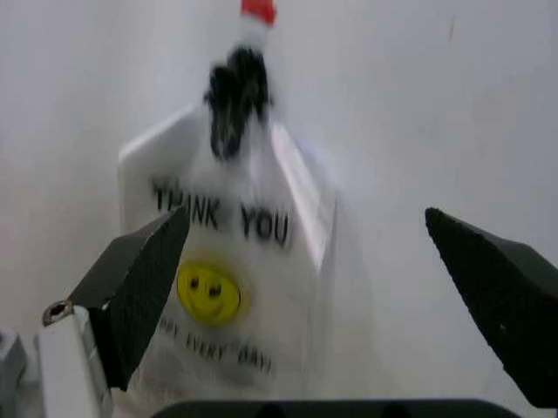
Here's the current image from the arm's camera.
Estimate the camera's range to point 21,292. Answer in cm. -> 61.8
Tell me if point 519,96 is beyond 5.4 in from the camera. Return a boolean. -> true
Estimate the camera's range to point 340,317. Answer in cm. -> 40.5
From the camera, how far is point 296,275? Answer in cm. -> 34.9
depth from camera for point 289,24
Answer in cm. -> 40.3
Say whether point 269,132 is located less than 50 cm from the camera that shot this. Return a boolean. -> true
